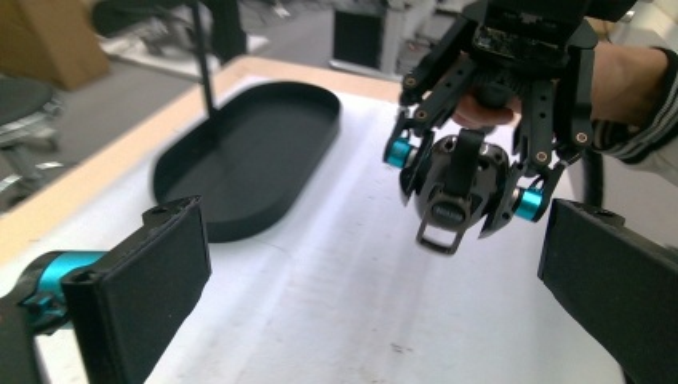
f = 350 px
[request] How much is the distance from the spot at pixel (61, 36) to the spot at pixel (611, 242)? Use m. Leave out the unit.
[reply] 2.329
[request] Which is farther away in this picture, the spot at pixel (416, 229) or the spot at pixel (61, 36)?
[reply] spot at pixel (61, 36)
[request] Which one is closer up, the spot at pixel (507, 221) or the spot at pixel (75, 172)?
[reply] spot at pixel (507, 221)
